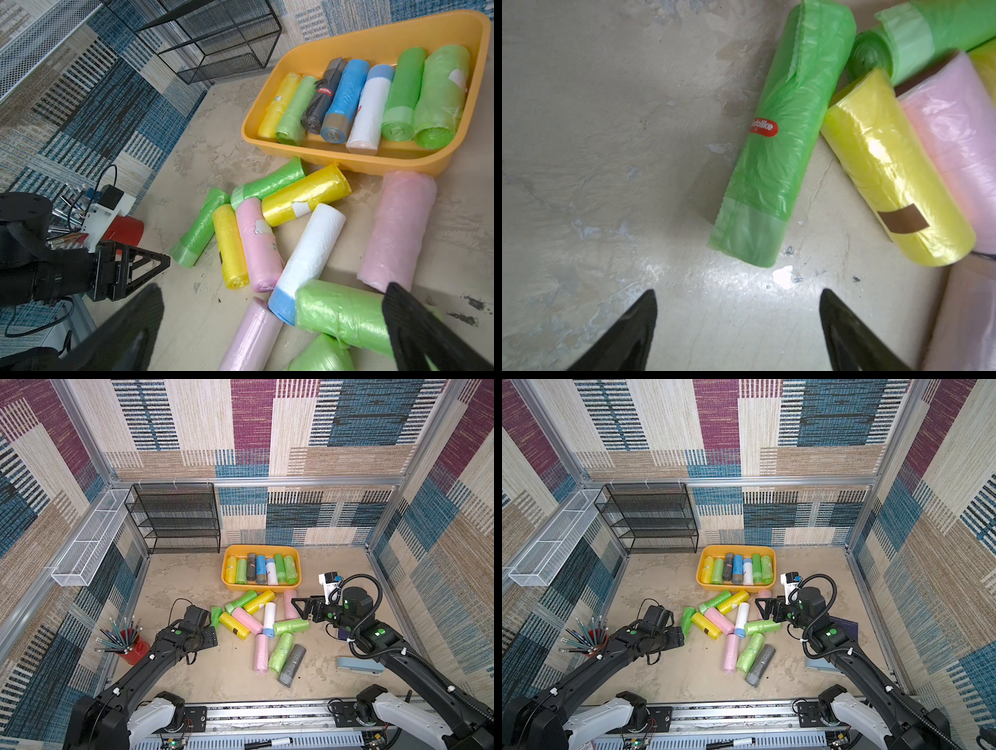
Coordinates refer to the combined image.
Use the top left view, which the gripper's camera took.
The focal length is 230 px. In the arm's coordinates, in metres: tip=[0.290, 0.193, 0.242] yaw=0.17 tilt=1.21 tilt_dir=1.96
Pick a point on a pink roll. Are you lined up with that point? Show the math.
Pink roll: at (397, 229)
Going straight down, the gripper lands at: (367, 340)
Gap right in the picture ~ 0.057 m
Gap up in the picture ~ 0.093 m
Picture right, in the arm's axes = (cos(yaw), sin(yaw)) = (cos(0.17), sin(0.17)) = (0.986, 0.169)
Picture up, in the arm's axes = (-sin(yaw), cos(yaw)) = (-0.169, 0.986)
Move = gap right * picture right + gap up * picture up = 0.057 * (0.986, 0.169) + 0.093 * (-0.169, 0.986) = (0.040, 0.101) m
New position = tip + move = (0.290, 0.193) + (0.040, 0.101) = (0.330, 0.294) m
Length of the move = sqrt(0.040**2 + 0.101**2) = 0.109 m
Lined up (within 0.02 m)? 0.109 >= 0.02, so no
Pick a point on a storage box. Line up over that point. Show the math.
Storage box: at (389, 29)
Going straight down, the gripper lands at: (367, 340)
Gap right in the picture ~ 0.144 m
Gap up in the picture ~ 0.390 m
Picture right, in the arm's axes = (cos(yaw), sin(yaw)) = (cos(0.17), sin(0.17)) = (0.986, 0.169)
Picture up, in the arm's axes = (-sin(yaw), cos(yaw)) = (-0.169, 0.986)
Move = gap right * picture right + gap up * picture up = 0.144 * (0.986, 0.169) + 0.390 * (-0.169, 0.986) = (0.076, 0.409) m
New position = tip + move = (0.290, 0.193) + (0.076, 0.409) = (0.366, 0.602) m
Length of the move = sqrt(0.076**2 + 0.409**2) = 0.416 m
Already lined up (within 0.02 m)? 0.416 >= 0.02, so no
